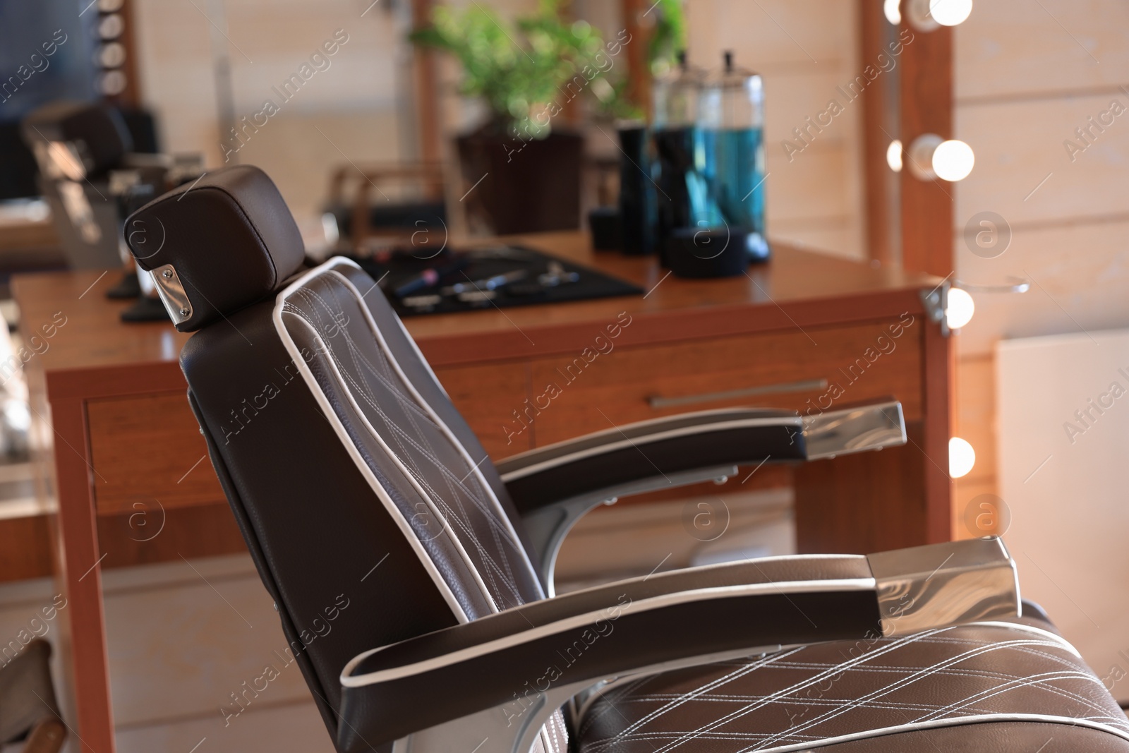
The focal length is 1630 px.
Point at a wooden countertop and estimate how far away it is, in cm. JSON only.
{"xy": [521, 327], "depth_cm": 177.8}
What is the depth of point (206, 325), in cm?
134.0
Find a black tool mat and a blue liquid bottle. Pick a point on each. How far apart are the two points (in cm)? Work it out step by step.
Black tool mat: at (483, 274), depth ≈ 203.1 cm
Blue liquid bottle: at (737, 154), depth ≈ 210.0 cm
Gap in the image plane ≈ 36.0 cm
Depth gap = 210.0 - 203.1 = 6.9 cm
Distance = √(gap in the image plane² + depth gap²) = √(36.0² + 6.9²) = 36.7 cm
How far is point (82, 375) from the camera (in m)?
1.66
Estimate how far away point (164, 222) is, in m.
1.30
